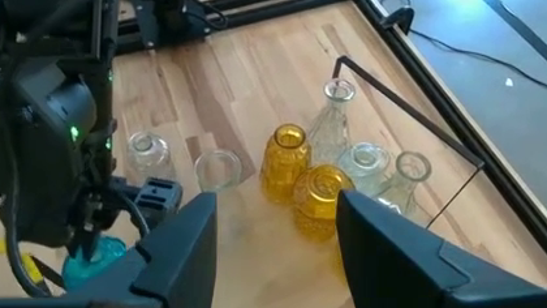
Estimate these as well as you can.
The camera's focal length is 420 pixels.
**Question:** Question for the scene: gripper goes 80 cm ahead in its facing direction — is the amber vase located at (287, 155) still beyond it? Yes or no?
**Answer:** No.

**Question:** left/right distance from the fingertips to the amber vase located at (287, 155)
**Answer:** Right 4.4 cm.

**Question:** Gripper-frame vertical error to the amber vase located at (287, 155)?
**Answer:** Down 13.8 cm.

